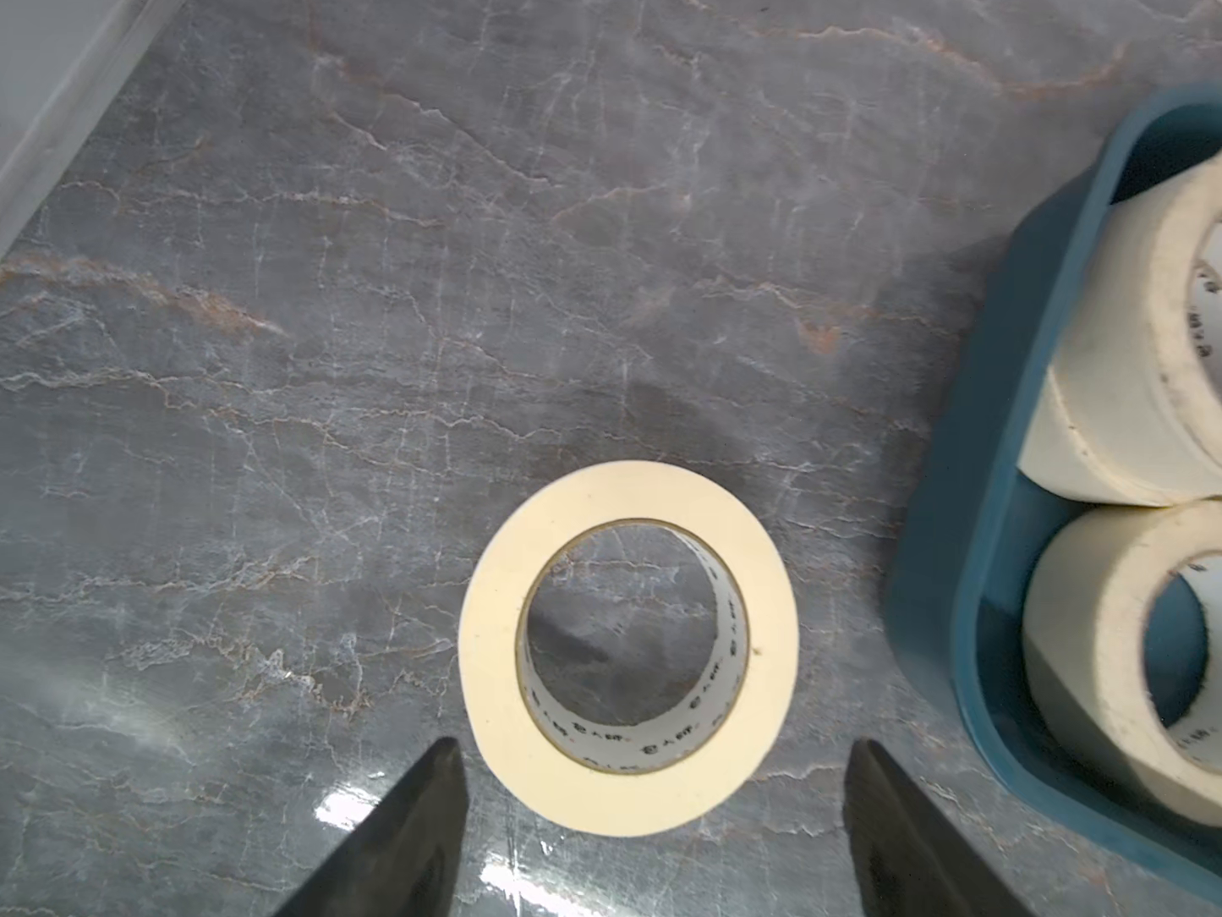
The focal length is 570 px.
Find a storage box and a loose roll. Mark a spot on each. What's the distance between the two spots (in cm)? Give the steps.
Storage box: pixel (967, 615), depth ≈ 17.3 cm
Loose roll: pixel (495, 651), depth ≈ 18.3 cm
Offset in the image plane ≈ 14.7 cm
Depth offset = 18.3 - 17.3 = 1.0 cm
Total distance = sqrt(offset in the image plane^2 + depth offset^2) = sqrt(14.7^2 + 1.0^2) = 14.7 cm
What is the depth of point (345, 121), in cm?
22.4
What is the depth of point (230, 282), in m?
0.212
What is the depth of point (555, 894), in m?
0.214
